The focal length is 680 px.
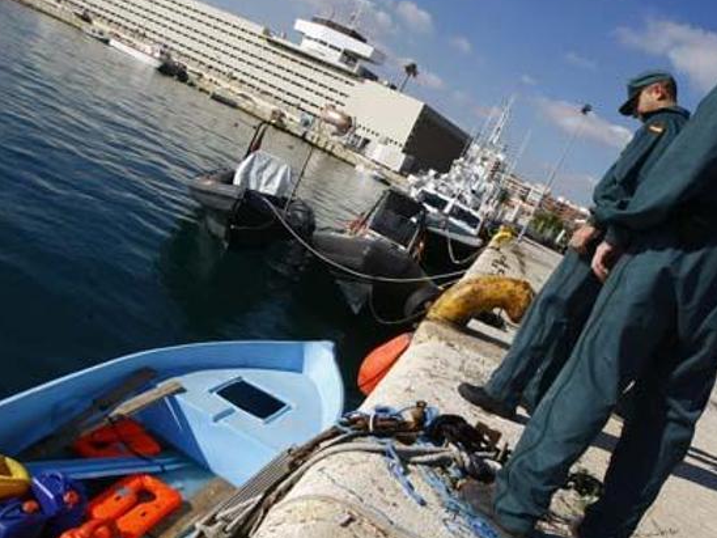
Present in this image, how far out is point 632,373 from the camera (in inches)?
103

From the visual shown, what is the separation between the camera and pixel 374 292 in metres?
13.9

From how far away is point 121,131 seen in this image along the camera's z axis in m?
28.3

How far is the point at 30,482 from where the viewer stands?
13.4ft

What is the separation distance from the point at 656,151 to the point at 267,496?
2.95m

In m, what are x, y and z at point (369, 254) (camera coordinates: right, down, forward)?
(0.22, -0.28, 13.60)

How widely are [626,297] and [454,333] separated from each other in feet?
12.9

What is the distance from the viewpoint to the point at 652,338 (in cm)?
256

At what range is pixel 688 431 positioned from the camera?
268 cm

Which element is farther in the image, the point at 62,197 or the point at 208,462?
the point at 62,197

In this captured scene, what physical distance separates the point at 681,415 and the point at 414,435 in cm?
125

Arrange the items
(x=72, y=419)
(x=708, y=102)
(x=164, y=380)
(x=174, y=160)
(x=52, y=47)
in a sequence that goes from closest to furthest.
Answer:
(x=708, y=102) < (x=72, y=419) < (x=164, y=380) < (x=174, y=160) < (x=52, y=47)

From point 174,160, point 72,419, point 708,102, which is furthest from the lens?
point 174,160

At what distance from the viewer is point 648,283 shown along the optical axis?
253cm

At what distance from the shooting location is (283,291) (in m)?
15.3

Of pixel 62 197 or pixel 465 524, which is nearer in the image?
pixel 465 524

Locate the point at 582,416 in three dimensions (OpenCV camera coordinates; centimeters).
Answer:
(87, 57, 261)

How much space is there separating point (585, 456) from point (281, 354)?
3.76 metres

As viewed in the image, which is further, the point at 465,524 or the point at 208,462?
the point at 208,462

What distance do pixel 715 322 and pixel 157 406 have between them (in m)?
4.55

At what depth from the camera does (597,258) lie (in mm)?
2935

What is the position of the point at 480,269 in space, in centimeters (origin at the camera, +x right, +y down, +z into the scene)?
(233, 1, 1293)

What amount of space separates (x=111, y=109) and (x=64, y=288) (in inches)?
1013
